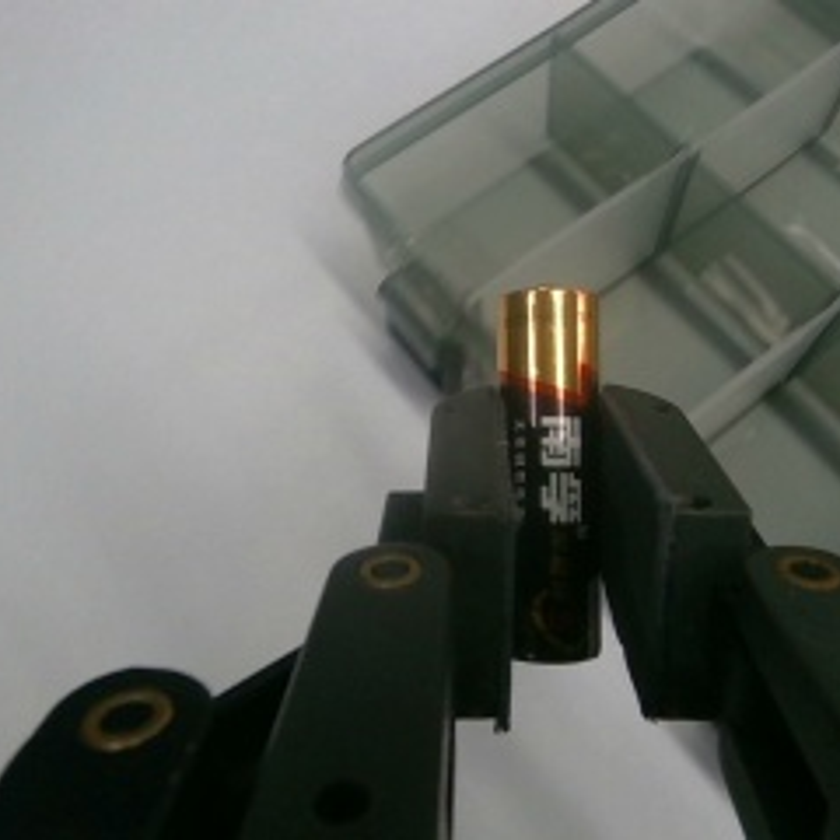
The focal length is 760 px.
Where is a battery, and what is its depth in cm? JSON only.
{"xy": [547, 316], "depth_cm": 9.7}
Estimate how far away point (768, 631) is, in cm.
6.4
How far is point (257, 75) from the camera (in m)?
0.241
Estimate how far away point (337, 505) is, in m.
0.190
